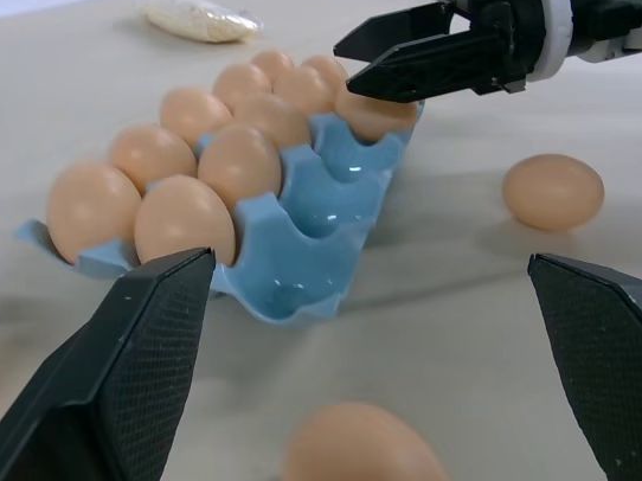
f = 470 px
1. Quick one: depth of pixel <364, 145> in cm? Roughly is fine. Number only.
27
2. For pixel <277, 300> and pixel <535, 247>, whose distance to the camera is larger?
pixel <535, 247>
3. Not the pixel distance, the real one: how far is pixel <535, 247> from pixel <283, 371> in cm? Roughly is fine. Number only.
14
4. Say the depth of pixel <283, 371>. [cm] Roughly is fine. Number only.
17
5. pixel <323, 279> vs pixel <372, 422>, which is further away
pixel <323, 279>
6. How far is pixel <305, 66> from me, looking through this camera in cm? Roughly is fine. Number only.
29
